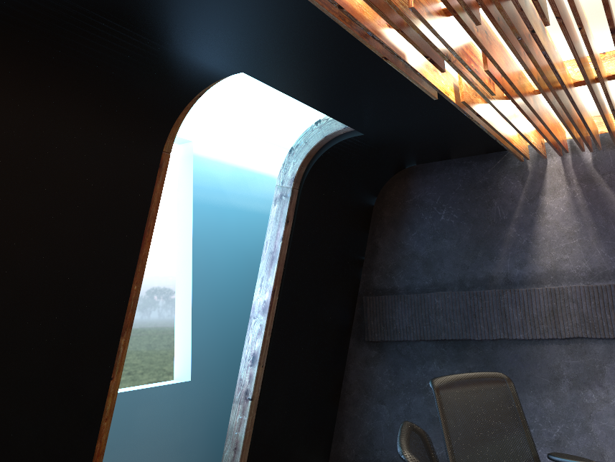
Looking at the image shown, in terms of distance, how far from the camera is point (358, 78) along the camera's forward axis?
396 cm

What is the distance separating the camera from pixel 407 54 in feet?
11.3

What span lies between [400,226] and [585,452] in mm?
2558

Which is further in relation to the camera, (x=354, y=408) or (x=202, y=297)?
(x=354, y=408)

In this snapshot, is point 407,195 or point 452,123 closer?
point 452,123

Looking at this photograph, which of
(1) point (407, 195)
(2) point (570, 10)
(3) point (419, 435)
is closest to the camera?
(3) point (419, 435)

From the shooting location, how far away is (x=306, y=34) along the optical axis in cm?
327

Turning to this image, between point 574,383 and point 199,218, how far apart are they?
12.2 ft

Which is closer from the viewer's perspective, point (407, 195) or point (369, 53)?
point (369, 53)

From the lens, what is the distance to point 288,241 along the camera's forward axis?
5.57 meters

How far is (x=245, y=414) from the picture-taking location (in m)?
5.51

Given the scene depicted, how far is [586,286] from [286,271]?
2.67m

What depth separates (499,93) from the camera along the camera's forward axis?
4.48 meters

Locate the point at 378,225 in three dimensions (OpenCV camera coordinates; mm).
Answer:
(764, -67, 6844)

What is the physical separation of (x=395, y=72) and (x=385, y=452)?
4164 millimetres

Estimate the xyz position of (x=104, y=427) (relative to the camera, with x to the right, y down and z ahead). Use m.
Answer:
(-1.26, 1.20, 4.12)

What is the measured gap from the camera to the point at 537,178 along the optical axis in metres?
6.05

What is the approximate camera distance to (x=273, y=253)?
5.51 metres

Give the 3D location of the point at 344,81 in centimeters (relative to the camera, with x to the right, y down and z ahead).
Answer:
(24, -96, 400)

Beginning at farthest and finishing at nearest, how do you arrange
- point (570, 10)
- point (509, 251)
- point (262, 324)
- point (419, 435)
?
point (509, 251) → point (262, 324) → point (570, 10) → point (419, 435)

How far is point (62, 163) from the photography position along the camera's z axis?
3417mm

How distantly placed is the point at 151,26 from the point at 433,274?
13.9 ft

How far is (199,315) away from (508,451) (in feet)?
10.7
